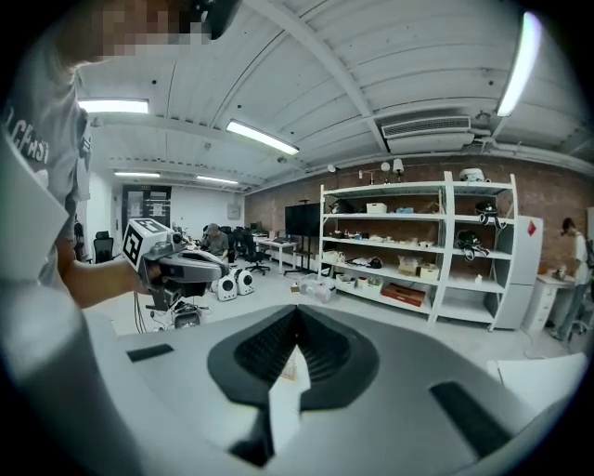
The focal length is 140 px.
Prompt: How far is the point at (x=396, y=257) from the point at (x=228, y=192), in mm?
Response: It comes to 5940 millimetres.

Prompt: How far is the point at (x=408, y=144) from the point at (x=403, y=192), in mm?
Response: It comes to 769 millimetres.

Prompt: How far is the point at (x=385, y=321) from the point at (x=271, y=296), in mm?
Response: It comes to 1786 millimetres.

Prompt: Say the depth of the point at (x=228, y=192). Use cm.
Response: That's 526.9 centimetres.

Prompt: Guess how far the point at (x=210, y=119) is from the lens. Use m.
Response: 1.541 metres, roughly.

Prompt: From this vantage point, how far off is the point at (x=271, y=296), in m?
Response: The point at (x=271, y=296) sits about 2.241 metres away.

